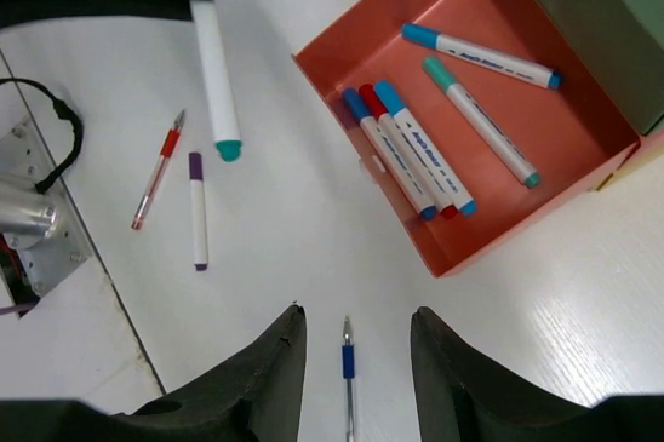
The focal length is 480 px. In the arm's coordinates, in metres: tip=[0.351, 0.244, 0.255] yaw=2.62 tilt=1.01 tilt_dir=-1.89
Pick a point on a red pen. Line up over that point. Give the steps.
Red pen: at (171, 138)
Spot straight below the gripper: (456, 308)
Gap right in the image ~ -0.290 m
Gap up in the image ~ 0.177 m
Image right, in the arm's axes = (cos(yaw), sin(yaw)) = (cos(2.62), sin(2.62)) = (-0.867, 0.498)
Image up, in the arm's axes = (-sin(yaw), cos(yaw)) = (-0.498, -0.867)
Move = gap right * image right + gap up * image up = -0.290 * (-0.867, 0.498) + 0.177 * (-0.498, -0.867) = (0.163, -0.298) m
Goal = tip + move = (0.351, 0.244) + (0.163, -0.298) = (0.514, -0.054) m
Distance to move = sqrt(0.163**2 + (-0.298)**2) = 0.340 m
Already lined up (within 0.02 m)? 0.340 >= 0.02, so no
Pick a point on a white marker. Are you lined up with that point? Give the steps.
White marker: at (494, 59)
Spot straight below the gripper: (456, 308)
Gap right in the image ~ 0.042 m
Gap up in the image ~ 0.170 m
Image right, in the arm's axes = (cos(yaw), sin(yaw)) = (cos(2.62), sin(2.62)) = (-0.867, 0.498)
Image up, in the arm's axes = (-sin(yaw), cos(yaw)) = (-0.498, -0.867)
Move = gap right * image right + gap up * image up = 0.042 * (-0.867, 0.498) + 0.170 * (-0.498, -0.867) = (-0.121, -0.126) m
Goal = tip + move = (0.351, 0.244) + (-0.121, -0.126) = (0.230, 0.118) m
Distance to move = sqrt((-0.121)**2 + (-0.126)**2) = 0.175 m
Lined up (within 0.02 m)? 0.175 >= 0.02, so no
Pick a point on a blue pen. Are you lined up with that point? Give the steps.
Blue pen: at (349, 368)
Spot straight below the gripper: (456, 308)
Gap right in the image ~ -0.094 m
Gap up in the image ~ -0.053 m
Image right, in the arm's axes = (cos(yaw), sin(yaw)) = (cos(2.62), sin(2.62)) = (-0.867, 0.498)
Image up, in the arm's axes = (-sin(yaw), cos(yaw)) = (-0.498, -0.867)
Move = gap right * image right + gap up * image up = -0.094 * (-0.867, 0.498) + (-0.053) * (-0.498, -0.867) = (0.108, -0.001) m
Goal = tip + move = (0.351, 0.244) + (0.108, -0.001) = (0.459, 0.243) m
Distance to move = sqrt(0.108**2 + (-0.001)**2) = 0.108 m
Lined up (within 0.02 m)? 0.108 >= 0.02, so no
